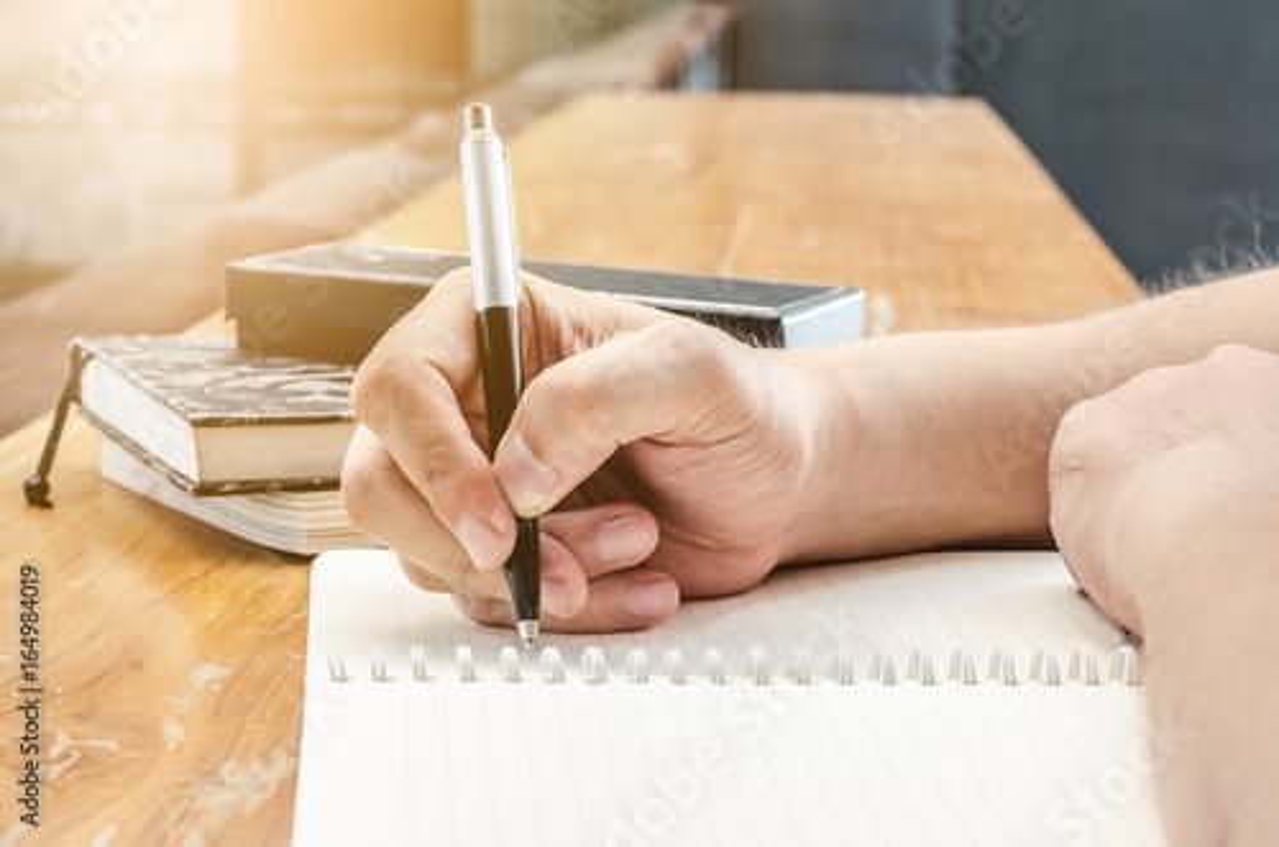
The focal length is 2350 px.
The vector from the black hardcover book located at (x=395, y=280) to the pen located at (x=500, y=333) has a length of 15cm.
Along the camera's viewing axis, the spot at pixel (x=1108, y=717) is 52cm out.
The black hardcover book located at (x=395, y=280) is at a depth of 70cm.
The 3D distance between the book cover located at (x=218, y=410) and the silver pen barrel located at (x=489, y=213) comes to 10cm.
The distance from the camera to the book cover located at (x=218, y=410) is 62cm.
